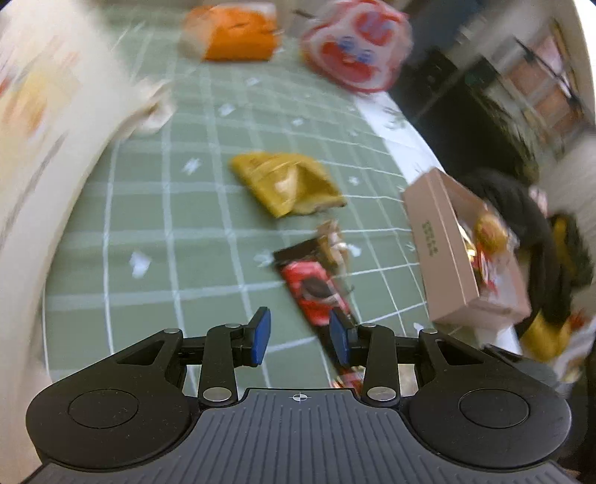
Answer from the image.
Could you estimate how far the yellow packet at (288, 182) is from the camera? If it isn't there, say "unknown".

0.243 m.

Give a pixel on any box, and its distance along the optical axis in m. If it isn't there, say "unknown".

(443, 245), 0.295 m

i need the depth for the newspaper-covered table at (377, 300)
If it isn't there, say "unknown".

unknown

How far off is the chocolate bar from whoever took this picture? If it isn't there, say "unknown".

0.220 m.

